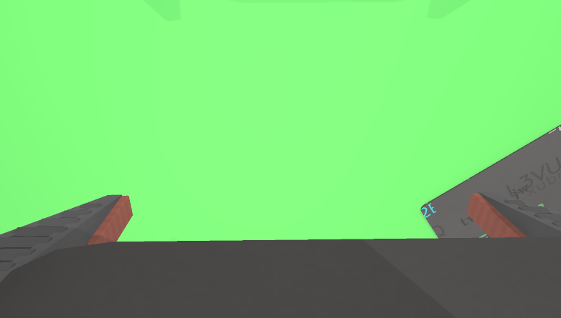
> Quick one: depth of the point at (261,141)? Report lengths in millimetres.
I'd say 166 millimetres.
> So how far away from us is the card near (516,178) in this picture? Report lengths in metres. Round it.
The depth is 0.18 metres.
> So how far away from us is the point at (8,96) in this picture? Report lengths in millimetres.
Depth: 150 millimetres.
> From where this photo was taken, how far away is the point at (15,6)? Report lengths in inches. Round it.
The point at (15,6) sits about 5 inches away.
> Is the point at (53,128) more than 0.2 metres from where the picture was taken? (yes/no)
no
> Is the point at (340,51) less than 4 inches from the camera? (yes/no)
no
